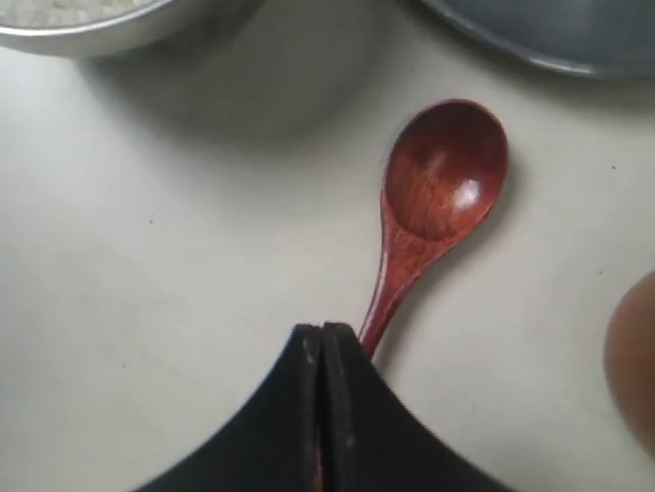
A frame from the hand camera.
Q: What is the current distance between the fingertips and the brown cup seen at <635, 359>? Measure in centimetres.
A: Roughly 9.0 cm
